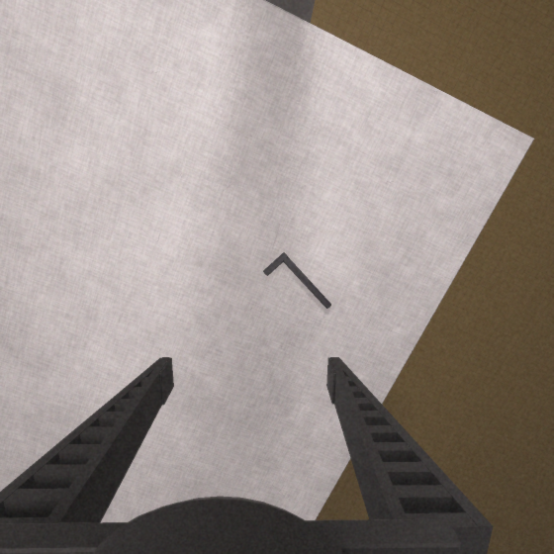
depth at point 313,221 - 0.313 metres
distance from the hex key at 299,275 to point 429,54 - 1.086 metres
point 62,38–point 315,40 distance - 0.223 metres
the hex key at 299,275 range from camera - 0.320 metres
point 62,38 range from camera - 0.272 metres
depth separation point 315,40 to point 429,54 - 0.716 metres
